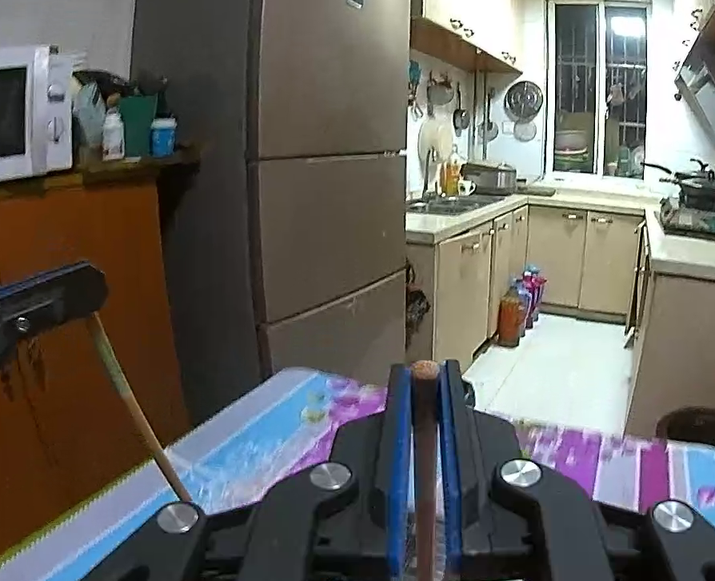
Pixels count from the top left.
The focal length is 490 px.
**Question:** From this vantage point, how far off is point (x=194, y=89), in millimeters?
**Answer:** 1033 millimeters

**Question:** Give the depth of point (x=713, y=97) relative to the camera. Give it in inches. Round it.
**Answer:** 70 inches

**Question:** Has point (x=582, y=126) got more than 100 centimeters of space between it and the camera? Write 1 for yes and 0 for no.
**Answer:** 1

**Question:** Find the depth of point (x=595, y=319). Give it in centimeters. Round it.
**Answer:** 296 centimeters

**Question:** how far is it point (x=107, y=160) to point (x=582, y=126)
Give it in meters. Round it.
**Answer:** 3.25 meters

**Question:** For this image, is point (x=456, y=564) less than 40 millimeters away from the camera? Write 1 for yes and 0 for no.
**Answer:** 0

